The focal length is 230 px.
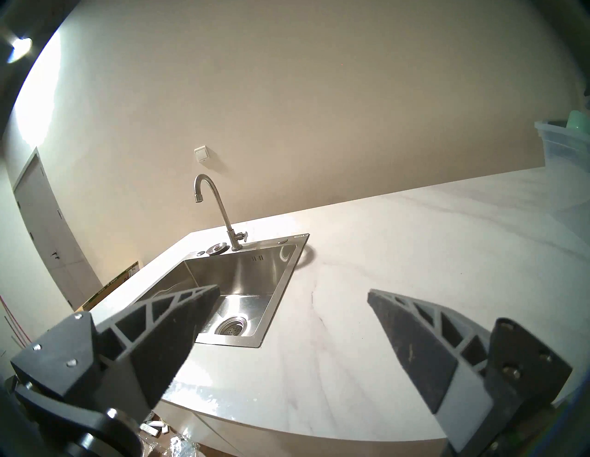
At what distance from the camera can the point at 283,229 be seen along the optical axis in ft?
2.85

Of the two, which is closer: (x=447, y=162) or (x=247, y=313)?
(x=247, y=313)

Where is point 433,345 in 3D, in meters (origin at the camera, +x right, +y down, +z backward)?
(0.044, 0.037, -0.063)

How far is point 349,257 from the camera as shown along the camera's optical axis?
55.4 cm

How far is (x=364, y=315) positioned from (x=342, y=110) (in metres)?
0.98

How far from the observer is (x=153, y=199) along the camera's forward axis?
1.47 meters

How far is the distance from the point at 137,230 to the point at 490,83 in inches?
93.50

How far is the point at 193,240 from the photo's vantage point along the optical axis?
1.09 metres

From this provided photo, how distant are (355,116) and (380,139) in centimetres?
16.5

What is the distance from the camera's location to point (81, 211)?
170.1cm

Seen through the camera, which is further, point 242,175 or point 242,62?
point 242,175

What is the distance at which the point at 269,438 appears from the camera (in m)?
0.27

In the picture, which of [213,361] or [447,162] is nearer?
[213,361]

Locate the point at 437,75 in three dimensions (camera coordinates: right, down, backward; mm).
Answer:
(651, -689, -874)

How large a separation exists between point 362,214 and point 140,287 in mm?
837

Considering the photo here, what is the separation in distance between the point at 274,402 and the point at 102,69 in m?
1.97

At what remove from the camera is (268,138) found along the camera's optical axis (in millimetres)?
1158

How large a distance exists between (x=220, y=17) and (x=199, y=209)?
3.557 feet

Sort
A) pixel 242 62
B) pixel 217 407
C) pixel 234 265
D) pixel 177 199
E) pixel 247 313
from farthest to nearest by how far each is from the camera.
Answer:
pixel 177 199 → pixel 242 62 → pixel 234 265 → pixel 247 313 → pixel 217 407

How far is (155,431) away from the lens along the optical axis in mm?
1019

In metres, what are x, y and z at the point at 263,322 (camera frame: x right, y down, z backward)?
(-0.059, 0.186, -0.431)

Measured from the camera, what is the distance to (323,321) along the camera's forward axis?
39.3 cm

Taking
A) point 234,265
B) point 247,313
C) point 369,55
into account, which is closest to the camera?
point 247,313
